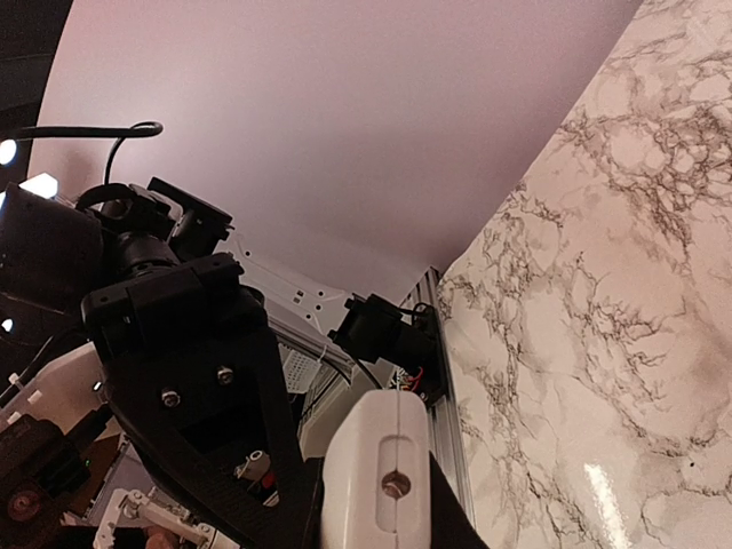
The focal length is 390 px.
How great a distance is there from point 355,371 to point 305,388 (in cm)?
32.1

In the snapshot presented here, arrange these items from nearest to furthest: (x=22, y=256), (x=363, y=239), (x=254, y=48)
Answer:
(x=22, y=256), (x=254, y=48), (x=363, y=239)

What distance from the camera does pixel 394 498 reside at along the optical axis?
0.198 ft

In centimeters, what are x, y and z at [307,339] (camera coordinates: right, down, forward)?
(-10.9, 14.6, 84.7)

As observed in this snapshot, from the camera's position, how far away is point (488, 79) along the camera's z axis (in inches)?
22.61

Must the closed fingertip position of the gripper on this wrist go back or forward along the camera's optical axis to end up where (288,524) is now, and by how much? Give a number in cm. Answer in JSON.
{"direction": "back", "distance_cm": 3.2}

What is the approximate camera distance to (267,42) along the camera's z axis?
22.52 inches

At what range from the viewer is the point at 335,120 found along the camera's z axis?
630 mm

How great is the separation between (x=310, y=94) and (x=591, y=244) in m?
0.49

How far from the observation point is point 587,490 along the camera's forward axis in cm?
22.5

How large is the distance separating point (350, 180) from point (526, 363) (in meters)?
0.44

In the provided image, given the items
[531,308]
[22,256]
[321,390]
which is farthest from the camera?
[321,390]

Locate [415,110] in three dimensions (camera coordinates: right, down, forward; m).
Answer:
(0.097, -0.267, 0.611)

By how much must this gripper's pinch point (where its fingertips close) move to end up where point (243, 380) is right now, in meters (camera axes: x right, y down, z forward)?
(-0.042, -0.013, 0.038)

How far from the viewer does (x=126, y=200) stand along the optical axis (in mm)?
227

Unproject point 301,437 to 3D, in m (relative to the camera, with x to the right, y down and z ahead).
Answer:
(-0.141, 0.418, 0.931)

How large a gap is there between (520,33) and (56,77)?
0.91 meters

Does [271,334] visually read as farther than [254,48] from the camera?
No

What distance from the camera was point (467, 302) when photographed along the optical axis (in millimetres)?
555

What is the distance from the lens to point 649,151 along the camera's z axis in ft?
1.07

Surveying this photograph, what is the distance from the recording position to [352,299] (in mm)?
515

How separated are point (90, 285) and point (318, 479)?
0.519 ft

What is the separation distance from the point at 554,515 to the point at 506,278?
1.020 ft

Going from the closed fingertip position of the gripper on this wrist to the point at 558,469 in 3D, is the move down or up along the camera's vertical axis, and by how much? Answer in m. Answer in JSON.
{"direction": "down", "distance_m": 0.108}

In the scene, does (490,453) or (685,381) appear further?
(490,453)

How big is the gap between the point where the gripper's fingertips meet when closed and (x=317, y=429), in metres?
0.83

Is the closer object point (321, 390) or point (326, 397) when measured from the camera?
point (326, 397)
